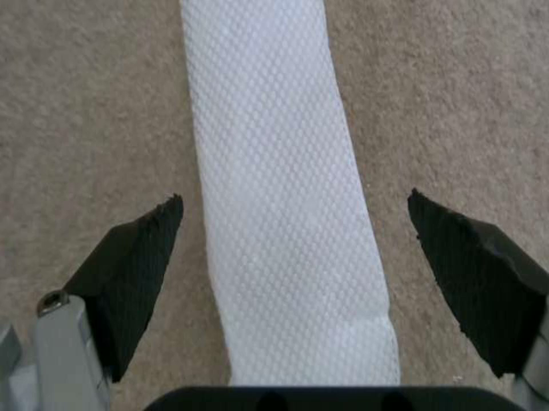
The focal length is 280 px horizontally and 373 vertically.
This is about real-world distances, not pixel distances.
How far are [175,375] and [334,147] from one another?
143 mm

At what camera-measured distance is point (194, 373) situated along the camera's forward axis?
168 millimetres

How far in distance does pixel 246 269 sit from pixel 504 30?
0.233 metres

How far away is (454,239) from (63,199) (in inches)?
7.79

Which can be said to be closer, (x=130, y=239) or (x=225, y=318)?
(x=130, y=239)

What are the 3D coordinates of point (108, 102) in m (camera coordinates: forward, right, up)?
(0.169, -0.102, 0.048)

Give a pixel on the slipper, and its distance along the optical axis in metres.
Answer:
(286, 228), 0.167 metres

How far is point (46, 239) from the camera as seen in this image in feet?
0.521

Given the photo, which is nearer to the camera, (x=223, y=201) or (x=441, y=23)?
(x=223, y=201)

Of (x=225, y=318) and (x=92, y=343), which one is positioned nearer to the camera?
(x=92, y=343)

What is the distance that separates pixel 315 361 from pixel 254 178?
88mm

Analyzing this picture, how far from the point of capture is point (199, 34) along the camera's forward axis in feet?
0.558

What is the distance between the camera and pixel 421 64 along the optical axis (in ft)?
0.659

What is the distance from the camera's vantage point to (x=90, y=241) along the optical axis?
165 millimetres

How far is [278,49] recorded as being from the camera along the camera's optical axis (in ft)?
0.566

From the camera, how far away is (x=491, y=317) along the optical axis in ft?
0.269

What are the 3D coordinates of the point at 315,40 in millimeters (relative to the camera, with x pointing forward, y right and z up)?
(180, 26, 81)

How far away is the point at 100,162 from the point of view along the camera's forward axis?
0.548ft
